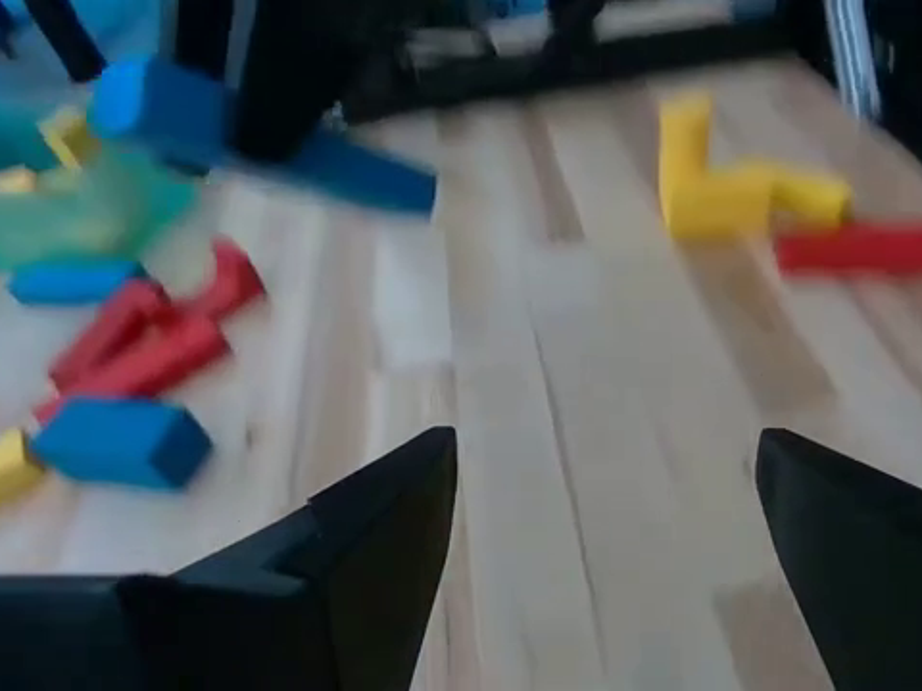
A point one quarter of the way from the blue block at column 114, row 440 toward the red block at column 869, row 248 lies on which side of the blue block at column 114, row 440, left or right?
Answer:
right
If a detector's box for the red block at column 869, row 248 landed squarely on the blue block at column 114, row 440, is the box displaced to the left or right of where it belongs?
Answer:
left
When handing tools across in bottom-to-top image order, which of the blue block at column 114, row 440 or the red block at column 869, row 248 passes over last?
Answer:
the red block
